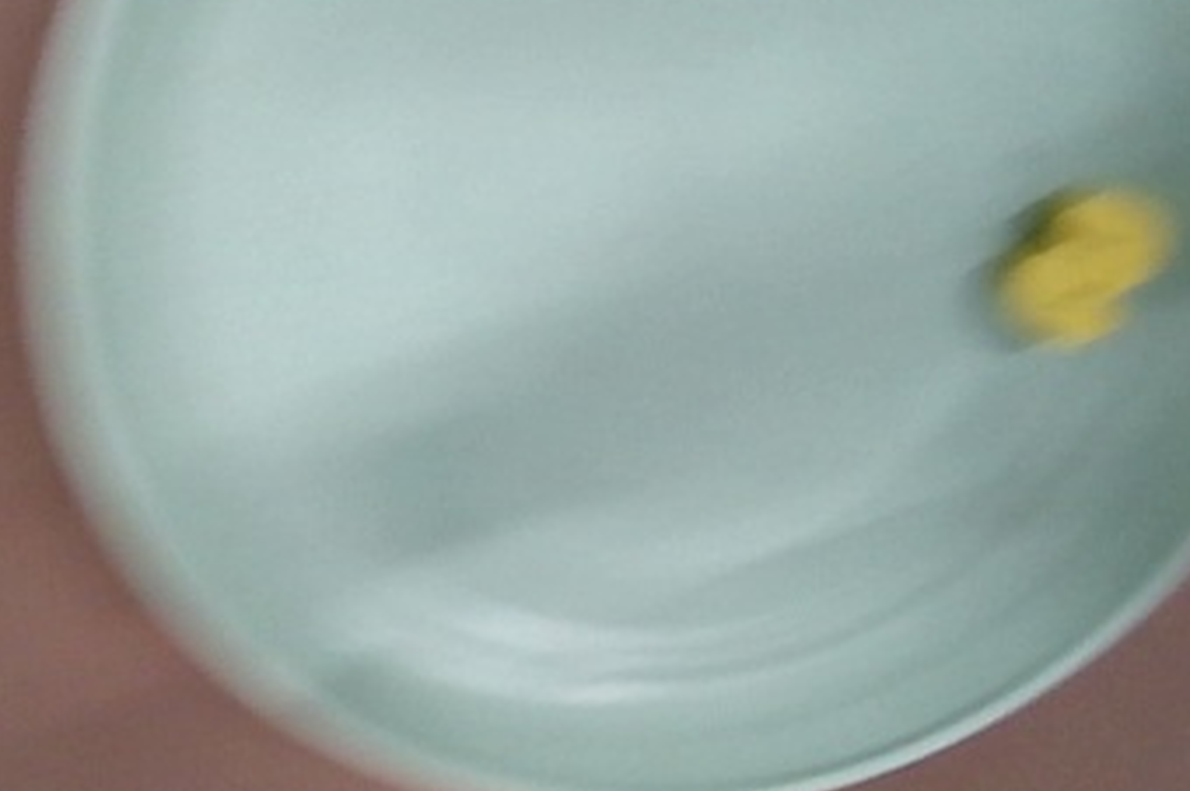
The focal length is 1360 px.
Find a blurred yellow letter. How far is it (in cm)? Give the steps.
Pixel: (1090, 267)
Edges: (1020, 342), (1137, 189)
Size in the image = sqrt((1137 - 1020)^2 + (342 - 189)^2) = 193 px
Real size ≈ 3.1 cm
Depth = focal length * real size / size in the image = 1360 * 3.1 / 193 = 21.8 cm
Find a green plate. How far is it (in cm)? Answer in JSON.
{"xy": [628, 29], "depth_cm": 20.7}
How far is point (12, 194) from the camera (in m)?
0.213
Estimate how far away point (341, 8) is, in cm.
20.1
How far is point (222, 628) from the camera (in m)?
0.213
